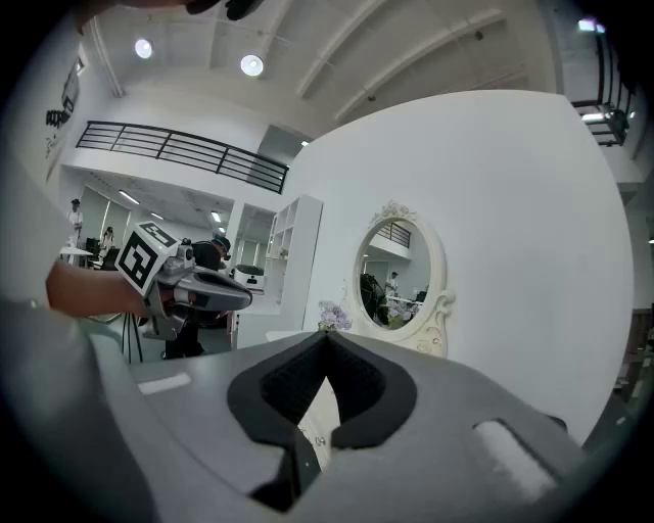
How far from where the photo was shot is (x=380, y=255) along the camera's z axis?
33.38 inches

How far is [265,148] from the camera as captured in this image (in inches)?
133.29

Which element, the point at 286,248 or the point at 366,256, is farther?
the point at 286,248

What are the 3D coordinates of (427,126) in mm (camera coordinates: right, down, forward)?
(577, -747, 628)

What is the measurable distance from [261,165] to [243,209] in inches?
45.40

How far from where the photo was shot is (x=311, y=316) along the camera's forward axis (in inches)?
51.22

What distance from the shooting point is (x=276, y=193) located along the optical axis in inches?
132.70

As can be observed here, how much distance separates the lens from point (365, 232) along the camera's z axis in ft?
2.924

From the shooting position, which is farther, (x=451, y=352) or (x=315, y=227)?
(x=315, y=227)

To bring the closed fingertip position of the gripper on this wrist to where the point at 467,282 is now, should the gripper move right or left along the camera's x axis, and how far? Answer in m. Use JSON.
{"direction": "right", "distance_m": 0.530}

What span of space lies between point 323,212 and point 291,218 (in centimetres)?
32.9

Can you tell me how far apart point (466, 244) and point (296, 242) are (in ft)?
4.028

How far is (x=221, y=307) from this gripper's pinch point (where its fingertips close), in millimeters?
153

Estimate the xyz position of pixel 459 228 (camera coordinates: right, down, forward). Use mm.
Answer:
(531, -114, 502)

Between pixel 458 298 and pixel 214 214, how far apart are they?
505.7 centimetres

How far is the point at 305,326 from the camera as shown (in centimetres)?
134.7

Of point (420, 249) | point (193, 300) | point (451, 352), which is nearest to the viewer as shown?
point (193, 300)

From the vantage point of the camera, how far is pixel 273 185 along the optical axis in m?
3.410

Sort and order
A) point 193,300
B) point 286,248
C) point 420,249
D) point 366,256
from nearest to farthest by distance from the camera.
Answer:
1. point 193,300
2. point 420,249
3. point 366,256
4. point 286,248

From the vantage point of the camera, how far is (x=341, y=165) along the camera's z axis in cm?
134.1

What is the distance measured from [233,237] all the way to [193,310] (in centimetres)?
321.9

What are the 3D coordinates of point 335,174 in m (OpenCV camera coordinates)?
(0.089, -0.814, 1.414)

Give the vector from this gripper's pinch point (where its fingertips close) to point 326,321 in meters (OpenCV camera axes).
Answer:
(0.006, 0.217, 0.510)

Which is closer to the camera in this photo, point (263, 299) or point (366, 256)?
point (366, 256)

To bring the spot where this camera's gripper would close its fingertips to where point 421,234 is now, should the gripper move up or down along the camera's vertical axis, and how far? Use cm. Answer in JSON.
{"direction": "up", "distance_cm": 15.4}

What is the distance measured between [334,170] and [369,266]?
1091 millimetres

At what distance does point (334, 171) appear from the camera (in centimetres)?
143.6
